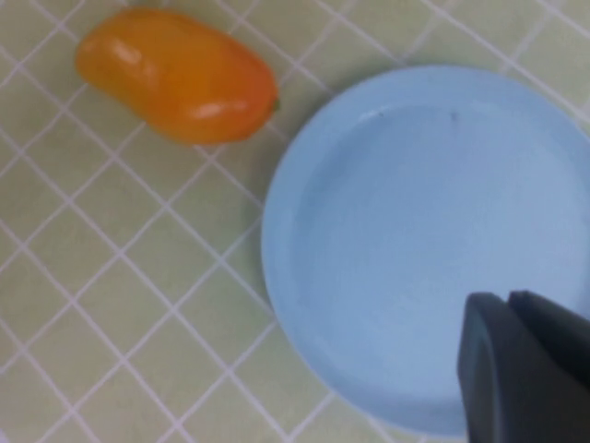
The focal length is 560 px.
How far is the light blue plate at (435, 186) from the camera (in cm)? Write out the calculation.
Real span ≈ 19.4 cm
Edge pixels: (301, 356), (562, 113)
Span in pixels = sqrt((562 - 301)^2 + (356 - 113)^2) = 357 px
Depth = focal length * real span / span in pixels = 560 * 19.4 / 357 = 30.4 cm
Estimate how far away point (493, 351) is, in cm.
9.2
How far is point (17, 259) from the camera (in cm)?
35.2
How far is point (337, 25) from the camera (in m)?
0.355
